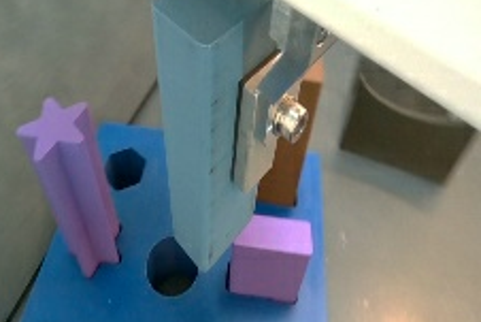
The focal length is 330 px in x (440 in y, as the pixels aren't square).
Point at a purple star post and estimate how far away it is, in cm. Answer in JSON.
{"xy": [75, 184], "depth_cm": 22.0}
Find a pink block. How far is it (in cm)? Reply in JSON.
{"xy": [271, 259], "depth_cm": 22.6}
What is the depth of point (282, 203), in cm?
30.0
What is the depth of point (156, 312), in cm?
25.5
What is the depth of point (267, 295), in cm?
25.6
